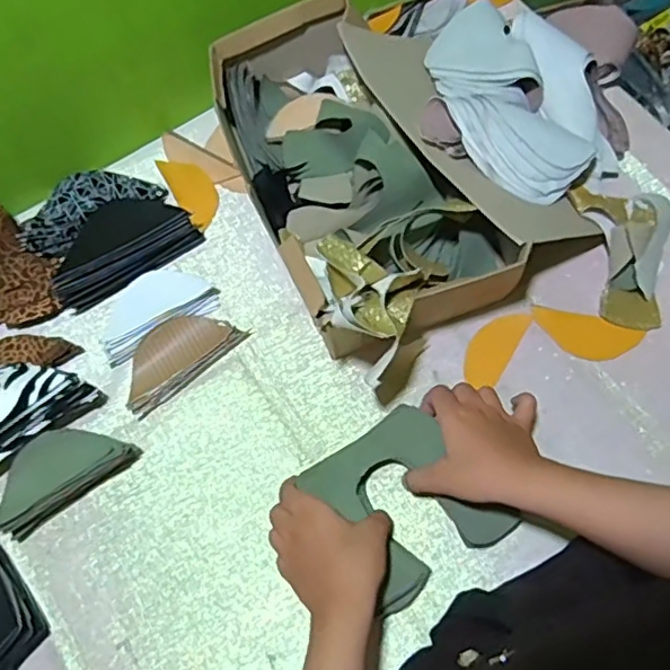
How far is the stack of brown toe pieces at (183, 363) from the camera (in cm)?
61.1
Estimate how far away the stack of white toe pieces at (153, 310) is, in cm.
62.6
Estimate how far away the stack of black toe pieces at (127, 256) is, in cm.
65.1
